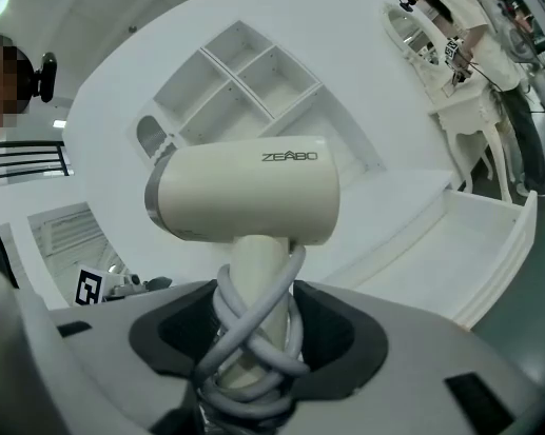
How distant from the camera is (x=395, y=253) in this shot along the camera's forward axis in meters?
0.434

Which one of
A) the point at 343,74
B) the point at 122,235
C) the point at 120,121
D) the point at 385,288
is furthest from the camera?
the point at 122,235

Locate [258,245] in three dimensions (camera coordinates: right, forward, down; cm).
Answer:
(-0.8, 9.5, 1.7)

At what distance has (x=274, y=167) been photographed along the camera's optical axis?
8.6 cm

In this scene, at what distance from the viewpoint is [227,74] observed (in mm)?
584

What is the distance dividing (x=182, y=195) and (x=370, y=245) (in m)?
0.481

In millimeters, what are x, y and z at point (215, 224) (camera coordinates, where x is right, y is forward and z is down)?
(-35, 93, 5)

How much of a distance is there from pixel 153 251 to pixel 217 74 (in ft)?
5.014

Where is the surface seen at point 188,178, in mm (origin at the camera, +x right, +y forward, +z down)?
(-52, 89, -24)

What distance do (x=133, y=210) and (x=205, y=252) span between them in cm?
79.3

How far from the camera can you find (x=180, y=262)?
3.952 feet

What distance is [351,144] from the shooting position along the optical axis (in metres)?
0.812

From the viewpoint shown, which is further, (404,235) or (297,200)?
(404,235)

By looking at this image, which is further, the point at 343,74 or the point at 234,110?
the point at 234,110

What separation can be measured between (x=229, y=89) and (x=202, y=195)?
88.0cm

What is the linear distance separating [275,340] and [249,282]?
1.63 inches

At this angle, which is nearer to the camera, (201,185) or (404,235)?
(201,185)

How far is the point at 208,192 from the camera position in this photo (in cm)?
8.7

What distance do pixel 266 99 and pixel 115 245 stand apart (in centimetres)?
206.2

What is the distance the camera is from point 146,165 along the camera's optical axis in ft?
2.411

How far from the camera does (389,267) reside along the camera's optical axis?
44.6 cm

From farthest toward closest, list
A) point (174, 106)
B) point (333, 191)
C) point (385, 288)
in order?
point (174, 106) → point (385, 288) → point (333, 191)

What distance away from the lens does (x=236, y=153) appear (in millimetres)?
91
